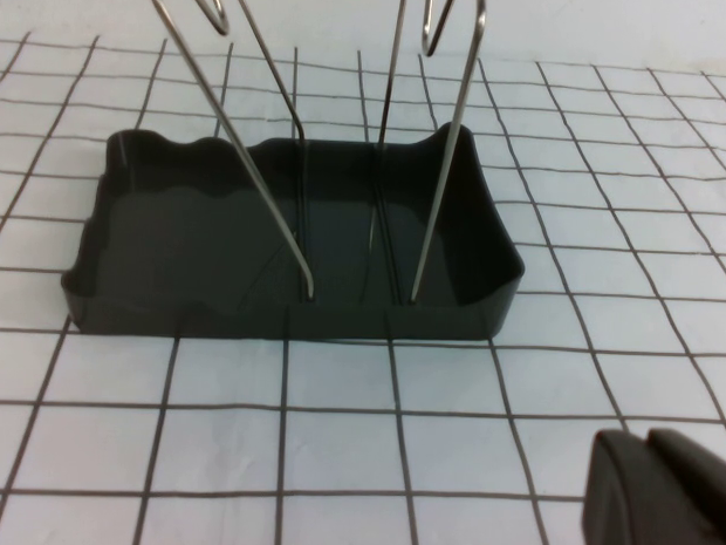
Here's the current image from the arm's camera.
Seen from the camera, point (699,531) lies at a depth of 84 mm.
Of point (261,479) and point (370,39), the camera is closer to point (261,479).
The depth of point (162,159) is 425 mm.
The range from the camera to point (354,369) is 330 mm.
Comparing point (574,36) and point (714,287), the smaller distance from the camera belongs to point (714,287).
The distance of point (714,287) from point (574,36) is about 274 mm.
